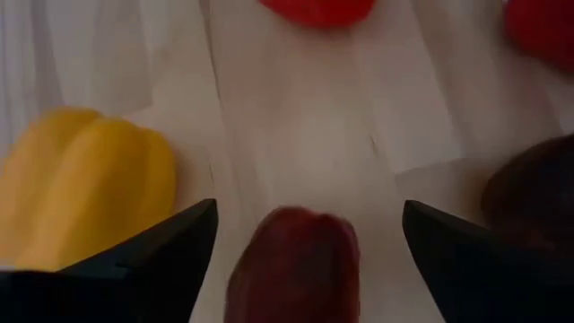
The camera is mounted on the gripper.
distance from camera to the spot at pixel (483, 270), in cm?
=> 6.9 centimeters or so.
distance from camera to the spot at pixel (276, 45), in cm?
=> 18.2 centimeters or so.
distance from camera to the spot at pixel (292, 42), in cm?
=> 18.0 centimeters or so.
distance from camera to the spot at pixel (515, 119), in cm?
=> 15.1 centimeters or so.
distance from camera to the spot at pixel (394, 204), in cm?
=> 15.6 centimeters or so.
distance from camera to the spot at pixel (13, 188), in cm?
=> 11.5 centimeters or so.
